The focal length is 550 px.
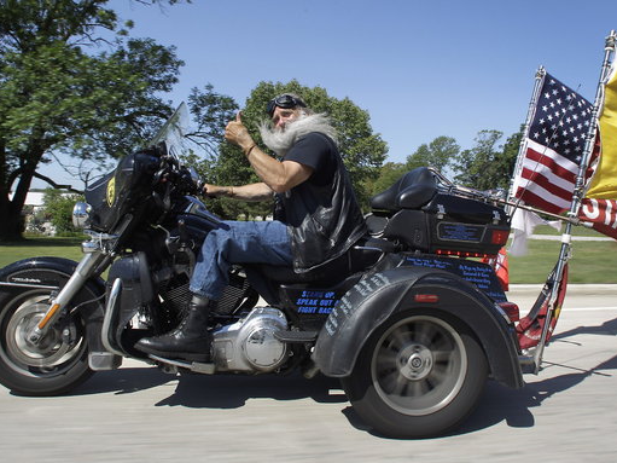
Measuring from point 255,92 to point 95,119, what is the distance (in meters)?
24.9

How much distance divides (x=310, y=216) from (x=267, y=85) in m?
38.3

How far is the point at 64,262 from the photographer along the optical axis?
3.53 meters

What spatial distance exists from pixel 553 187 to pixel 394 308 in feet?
6.81

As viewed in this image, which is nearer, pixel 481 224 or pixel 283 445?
pixel 283 445

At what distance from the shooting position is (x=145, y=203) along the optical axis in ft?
10.8

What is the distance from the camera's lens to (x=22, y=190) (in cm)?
2452

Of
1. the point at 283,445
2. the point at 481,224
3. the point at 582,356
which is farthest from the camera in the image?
the point at 582,356

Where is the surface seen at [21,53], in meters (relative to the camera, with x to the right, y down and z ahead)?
(-8.98, -5.55, 17.41)

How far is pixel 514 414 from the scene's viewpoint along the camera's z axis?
335 cm

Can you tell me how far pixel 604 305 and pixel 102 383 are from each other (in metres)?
6.01

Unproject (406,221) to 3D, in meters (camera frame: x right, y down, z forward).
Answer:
(0.60, -0.06, 3.36)

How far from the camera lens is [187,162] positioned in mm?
4339

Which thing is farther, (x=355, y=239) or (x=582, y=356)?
(x=582, y=356)

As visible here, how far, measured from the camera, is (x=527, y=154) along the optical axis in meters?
4.29

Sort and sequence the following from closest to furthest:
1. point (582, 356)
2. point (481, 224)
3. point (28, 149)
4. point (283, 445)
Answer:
1. point (283, 445)
2. point (481, 224)
3. point (582, 356)
4. point (28, 149)

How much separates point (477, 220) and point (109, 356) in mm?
2336

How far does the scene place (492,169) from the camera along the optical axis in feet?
213

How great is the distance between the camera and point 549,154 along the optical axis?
4230 mm

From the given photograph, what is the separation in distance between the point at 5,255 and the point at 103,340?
35.7 feet

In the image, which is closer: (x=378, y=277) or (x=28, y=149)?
(x=378, y=277)

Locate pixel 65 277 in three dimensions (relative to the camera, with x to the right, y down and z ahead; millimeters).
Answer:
(-1503, 284, 3445)

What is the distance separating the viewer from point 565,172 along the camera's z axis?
4.22m
